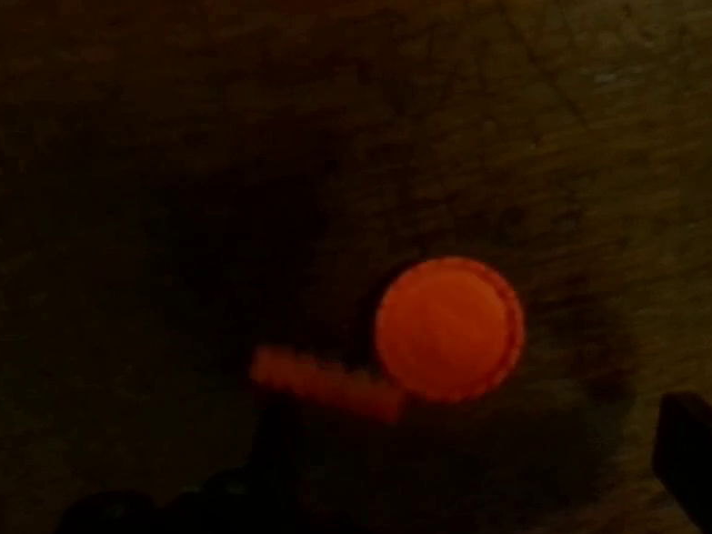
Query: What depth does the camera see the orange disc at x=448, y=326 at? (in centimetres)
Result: 14.5 cm or so.
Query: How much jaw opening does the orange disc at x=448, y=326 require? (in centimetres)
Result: Looks like 3.3 cm.
